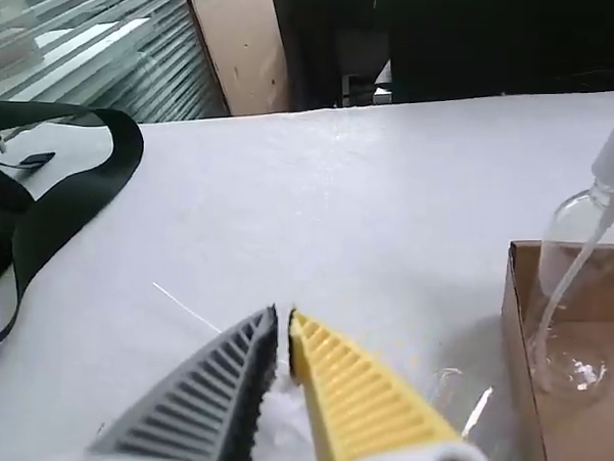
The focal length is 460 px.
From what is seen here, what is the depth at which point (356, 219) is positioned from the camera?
1.067 ft

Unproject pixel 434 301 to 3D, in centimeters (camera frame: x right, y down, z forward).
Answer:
(7.2, 3.9, 25.8)

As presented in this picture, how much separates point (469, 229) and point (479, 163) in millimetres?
76

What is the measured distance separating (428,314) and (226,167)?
0.238m

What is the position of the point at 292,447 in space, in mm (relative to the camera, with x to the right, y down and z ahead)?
(-6, 98, 210)

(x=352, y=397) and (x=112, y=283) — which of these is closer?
(x=352, y=397)

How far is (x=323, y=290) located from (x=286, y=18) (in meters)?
1.306

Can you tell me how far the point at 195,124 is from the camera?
49.4 centimetres

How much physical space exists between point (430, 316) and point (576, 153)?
18.2cm

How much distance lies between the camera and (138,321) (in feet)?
0.952

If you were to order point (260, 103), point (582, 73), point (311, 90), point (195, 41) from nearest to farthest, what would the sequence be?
point (582, 73)
point (195, 41)
point (260, 103)
point (311, 90)

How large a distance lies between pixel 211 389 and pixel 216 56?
39.17 inches

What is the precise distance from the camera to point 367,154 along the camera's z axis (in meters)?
0.385

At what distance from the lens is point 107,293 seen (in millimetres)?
314

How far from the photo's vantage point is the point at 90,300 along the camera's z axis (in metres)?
0.313

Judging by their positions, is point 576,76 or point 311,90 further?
point 311,90

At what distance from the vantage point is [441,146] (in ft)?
1.222

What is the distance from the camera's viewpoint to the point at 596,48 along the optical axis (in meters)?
0.474

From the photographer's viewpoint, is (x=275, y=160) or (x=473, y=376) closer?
(x=473, y=376)

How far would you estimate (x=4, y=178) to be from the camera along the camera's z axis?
380 millimetres

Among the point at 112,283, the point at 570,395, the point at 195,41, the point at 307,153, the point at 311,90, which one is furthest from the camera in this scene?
the point at 311,90

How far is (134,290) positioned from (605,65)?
1.657 feet

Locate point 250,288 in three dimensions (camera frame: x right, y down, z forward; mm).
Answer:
(-36, 37, 293)
